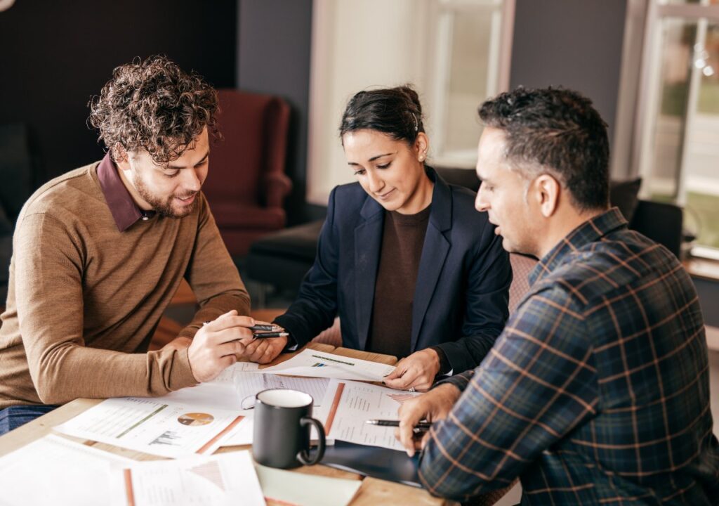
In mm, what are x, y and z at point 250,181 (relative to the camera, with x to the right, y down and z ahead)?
(-765, -499, 5398)

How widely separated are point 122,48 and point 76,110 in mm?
582

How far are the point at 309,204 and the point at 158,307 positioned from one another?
12.2ft

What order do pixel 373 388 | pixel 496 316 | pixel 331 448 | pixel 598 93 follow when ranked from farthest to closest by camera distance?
pixel 598 93, pixel 496 316, pixel 373 388, pixel 331 448

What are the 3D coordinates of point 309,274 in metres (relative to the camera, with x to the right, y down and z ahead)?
(-0.14, 0.06, 2.22)

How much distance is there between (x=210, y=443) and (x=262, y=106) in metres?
4.38

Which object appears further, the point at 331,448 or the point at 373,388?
the point at 373,388

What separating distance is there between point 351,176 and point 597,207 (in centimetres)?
432

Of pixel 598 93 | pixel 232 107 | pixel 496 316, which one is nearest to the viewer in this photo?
pixel 496 316

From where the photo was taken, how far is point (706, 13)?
168 inches

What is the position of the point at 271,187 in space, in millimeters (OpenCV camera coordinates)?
(-604, -450, 5281)

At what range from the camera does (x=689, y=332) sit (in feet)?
4.18

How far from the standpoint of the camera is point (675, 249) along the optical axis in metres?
3.66

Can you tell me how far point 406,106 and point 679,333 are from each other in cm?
101

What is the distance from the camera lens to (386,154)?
77.8 inches

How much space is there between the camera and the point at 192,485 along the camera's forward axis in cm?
120

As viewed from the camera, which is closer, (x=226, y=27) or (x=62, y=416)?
(x=62, y=416)

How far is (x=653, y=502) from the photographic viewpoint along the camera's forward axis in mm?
1221

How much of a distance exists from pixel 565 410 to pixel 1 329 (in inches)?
52.7

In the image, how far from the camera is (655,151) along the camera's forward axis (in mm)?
4617

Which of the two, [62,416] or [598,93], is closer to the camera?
[62,416]

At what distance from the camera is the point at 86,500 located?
3.78 feet

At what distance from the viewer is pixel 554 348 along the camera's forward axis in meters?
1.14
